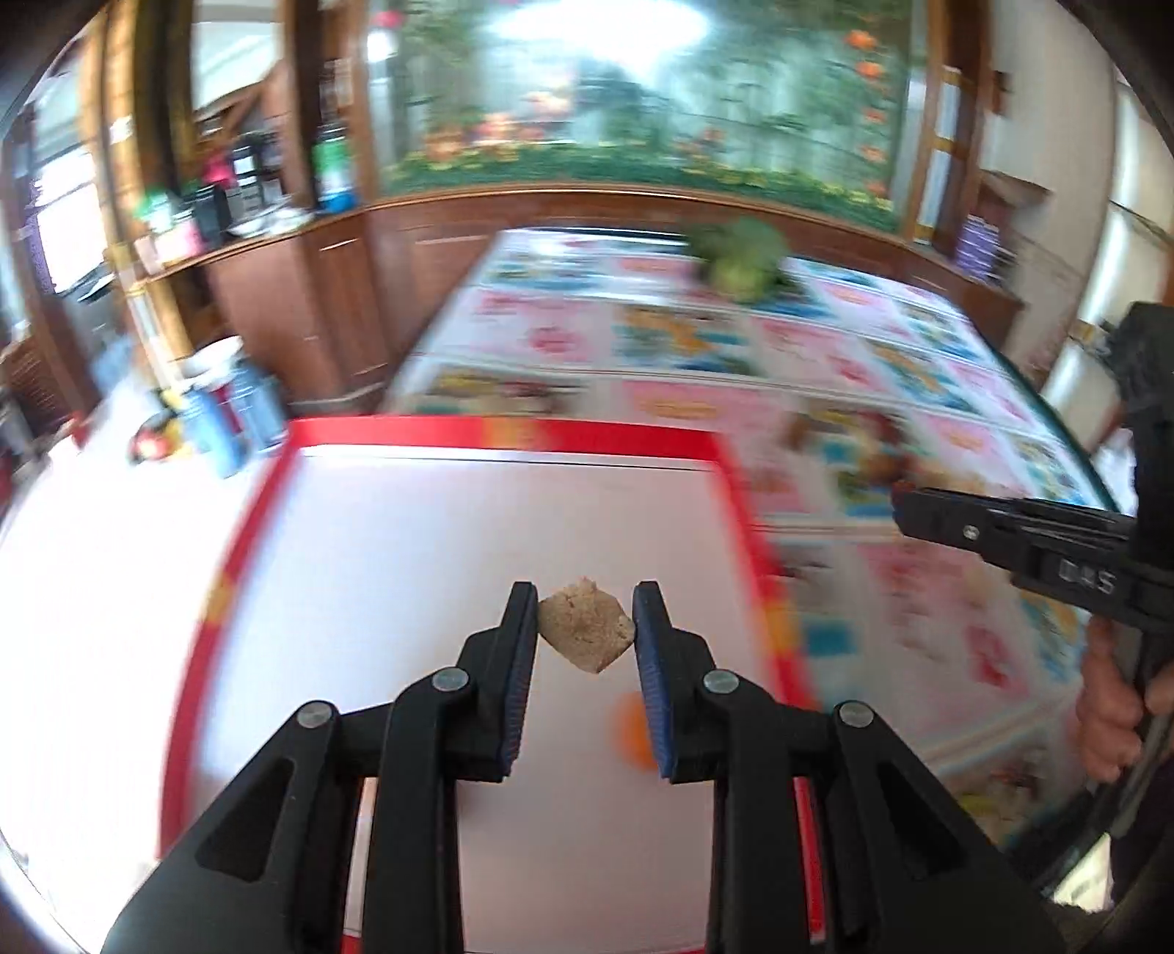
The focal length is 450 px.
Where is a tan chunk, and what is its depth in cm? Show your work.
Position in the image: (585, 621)
Edges: (555, 593), (618, 656)
Span in the image = √((618 − 555)² + (656 − 593)²) = 89 px
True span ≈ 2.4 cm
Depth = focal length × true span / span in the image = 450 × 2.4 / 89 = 12.1 cm
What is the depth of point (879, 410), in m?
0.328
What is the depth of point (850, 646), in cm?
18.8
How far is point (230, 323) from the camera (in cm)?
113.9
